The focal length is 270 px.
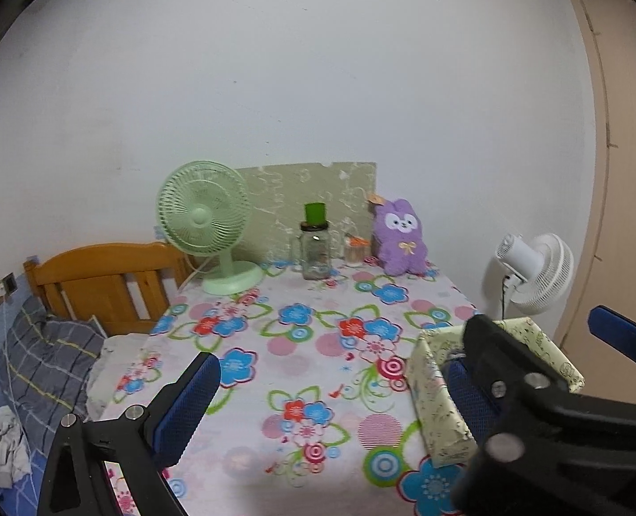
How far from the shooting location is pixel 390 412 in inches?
12.19

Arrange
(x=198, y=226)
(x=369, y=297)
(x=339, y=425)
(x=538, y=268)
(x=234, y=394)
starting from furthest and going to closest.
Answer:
(x=538, y=268)
(x=369, y=297)
(x=198, y=226)
(x=234, y=394)
(x=339, y=425)

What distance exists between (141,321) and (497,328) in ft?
3.460

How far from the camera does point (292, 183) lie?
738 millimetres

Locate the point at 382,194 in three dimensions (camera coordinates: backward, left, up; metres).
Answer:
(-0.760, -0.184, 0.186)

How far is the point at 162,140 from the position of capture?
0.653 m

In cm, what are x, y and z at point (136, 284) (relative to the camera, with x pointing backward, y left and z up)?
(-79.2, 62.8, -8.0)

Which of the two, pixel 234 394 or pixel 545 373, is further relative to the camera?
pixel 234 394

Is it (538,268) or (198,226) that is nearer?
(198,226)

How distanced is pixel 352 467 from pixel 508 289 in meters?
0.764

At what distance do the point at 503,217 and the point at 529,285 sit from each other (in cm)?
26.4

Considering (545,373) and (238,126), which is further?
(238,126)

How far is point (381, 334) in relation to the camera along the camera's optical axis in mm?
469

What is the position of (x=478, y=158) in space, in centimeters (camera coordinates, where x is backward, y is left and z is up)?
(-72.5, -50.4, 32.8)

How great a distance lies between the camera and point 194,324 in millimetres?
523

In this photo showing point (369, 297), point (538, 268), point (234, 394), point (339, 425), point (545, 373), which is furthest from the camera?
point (538, 268)

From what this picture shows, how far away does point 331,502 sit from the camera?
199mm

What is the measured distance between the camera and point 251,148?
0.693 m

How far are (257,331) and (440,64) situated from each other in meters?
0.883

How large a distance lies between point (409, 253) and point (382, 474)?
1.759 ft

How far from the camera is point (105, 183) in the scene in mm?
671

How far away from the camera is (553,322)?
3.170 feet

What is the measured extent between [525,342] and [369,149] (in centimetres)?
61.3
